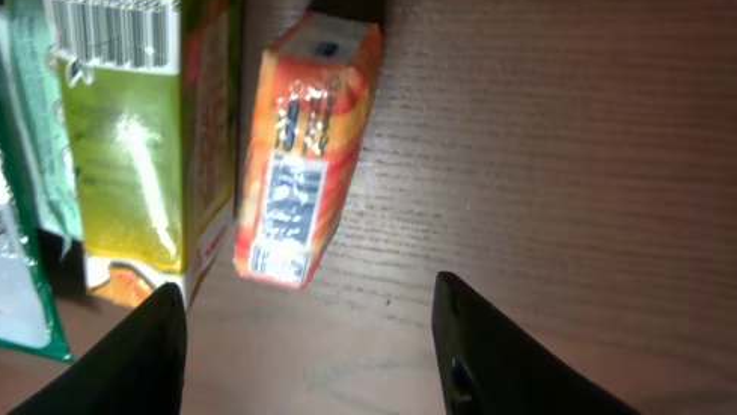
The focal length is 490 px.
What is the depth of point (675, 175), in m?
0.162
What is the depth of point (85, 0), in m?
0.116
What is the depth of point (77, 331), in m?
0.269
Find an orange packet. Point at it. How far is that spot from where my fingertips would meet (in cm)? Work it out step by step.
Where the fingertips would meet: pixel (297, 321), depth ≈ 9.5 cm
Orange packet: pixel (321, 62), depth ≈ 12.0 cm
Ahead = object depth - fingertip depth = 12.0 - 9.5 = 2.5 cm
Right of the fingertips ≈ 0.6 cm
Down from the fingertips ≈ -5.4 cm
Total distance = √(ahead² + right² + down²) = √(2.5² + 0.6² + (-5.4)²) = 6.0 cm
